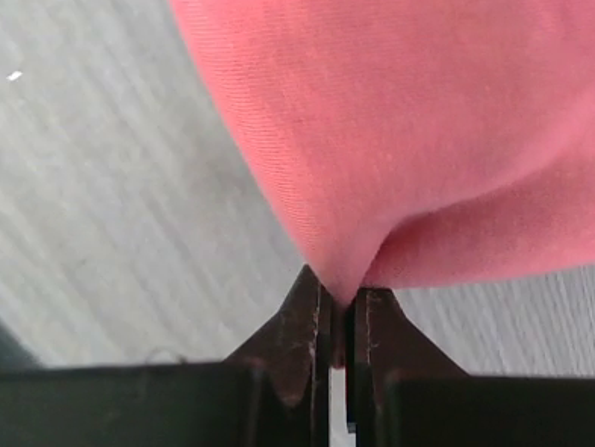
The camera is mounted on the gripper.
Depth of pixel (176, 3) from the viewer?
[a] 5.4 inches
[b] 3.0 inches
a
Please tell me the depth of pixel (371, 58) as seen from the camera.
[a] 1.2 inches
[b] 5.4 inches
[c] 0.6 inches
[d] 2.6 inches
b
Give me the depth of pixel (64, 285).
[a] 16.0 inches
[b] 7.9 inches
b
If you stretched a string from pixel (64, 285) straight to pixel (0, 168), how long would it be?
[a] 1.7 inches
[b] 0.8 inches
a
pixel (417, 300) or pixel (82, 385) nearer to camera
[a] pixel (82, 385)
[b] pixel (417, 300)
a
